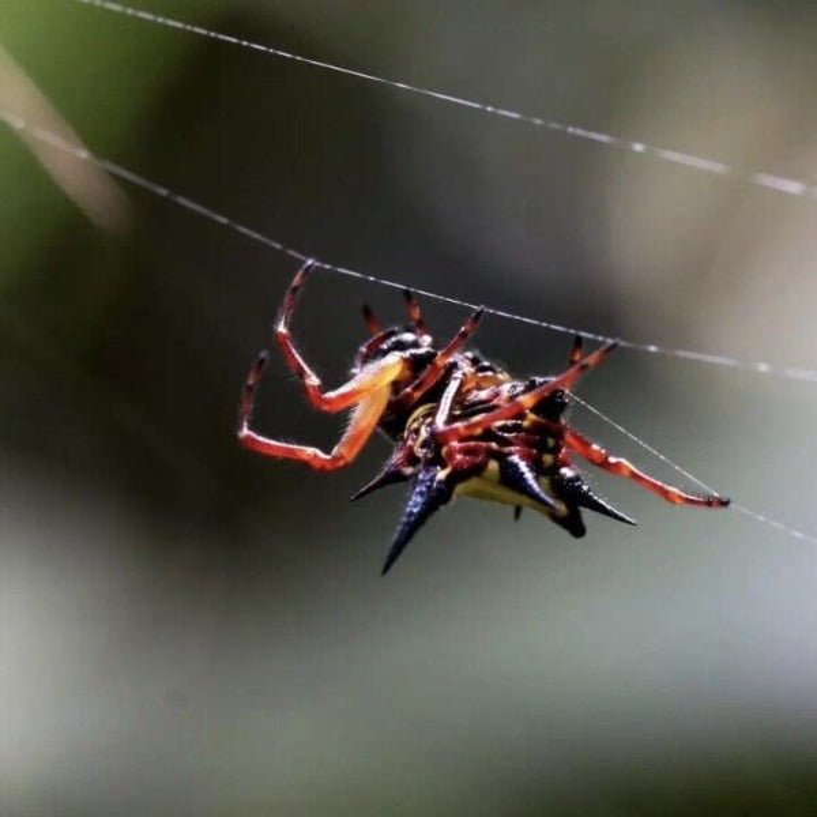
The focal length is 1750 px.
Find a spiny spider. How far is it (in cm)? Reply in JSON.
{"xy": [451, 425], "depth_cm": 5.3}
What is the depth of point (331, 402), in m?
0.06
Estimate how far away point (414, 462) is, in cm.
5.4
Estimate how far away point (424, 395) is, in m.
0.06
